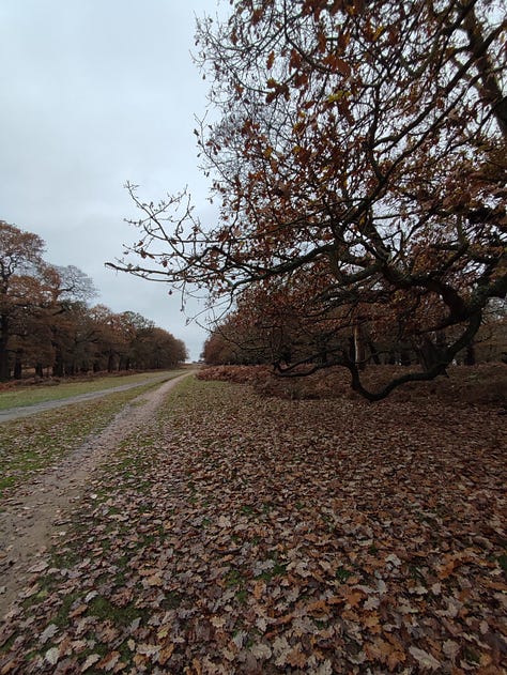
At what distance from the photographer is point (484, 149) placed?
13.3 feet

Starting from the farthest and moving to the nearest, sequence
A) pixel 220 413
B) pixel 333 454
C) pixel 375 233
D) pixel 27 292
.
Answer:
pixel 27 292 → pixel 220 413 → pixel 333 454 → pixel 375 233

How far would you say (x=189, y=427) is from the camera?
30.7 ft

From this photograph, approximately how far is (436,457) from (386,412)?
3.62 metres

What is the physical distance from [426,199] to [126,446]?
28.3 ft

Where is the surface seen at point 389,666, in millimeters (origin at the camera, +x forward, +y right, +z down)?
(2051, 962, 2324)

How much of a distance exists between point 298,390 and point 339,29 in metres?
11.9

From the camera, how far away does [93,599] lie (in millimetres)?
2840

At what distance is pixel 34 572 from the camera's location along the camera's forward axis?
3.23m

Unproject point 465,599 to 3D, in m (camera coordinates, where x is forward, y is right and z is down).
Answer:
(2.52, 1.84, 2.27)

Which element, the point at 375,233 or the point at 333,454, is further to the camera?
the point at 333,454

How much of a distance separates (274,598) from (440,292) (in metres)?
5.80

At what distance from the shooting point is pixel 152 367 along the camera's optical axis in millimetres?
64625

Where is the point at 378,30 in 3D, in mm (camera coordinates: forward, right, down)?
(2449, 1050, -2586)

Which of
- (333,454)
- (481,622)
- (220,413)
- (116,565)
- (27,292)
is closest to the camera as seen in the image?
(481,622)

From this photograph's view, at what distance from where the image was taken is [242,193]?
4594mm

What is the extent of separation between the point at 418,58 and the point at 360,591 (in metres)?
5.08

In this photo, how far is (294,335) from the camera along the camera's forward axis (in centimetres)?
977

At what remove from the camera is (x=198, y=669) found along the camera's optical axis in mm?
2158

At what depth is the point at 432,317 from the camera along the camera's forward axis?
32.6 feet

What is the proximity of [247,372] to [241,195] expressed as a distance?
18.8m

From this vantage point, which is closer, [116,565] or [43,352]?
[116,565]

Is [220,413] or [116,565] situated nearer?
[116,565]
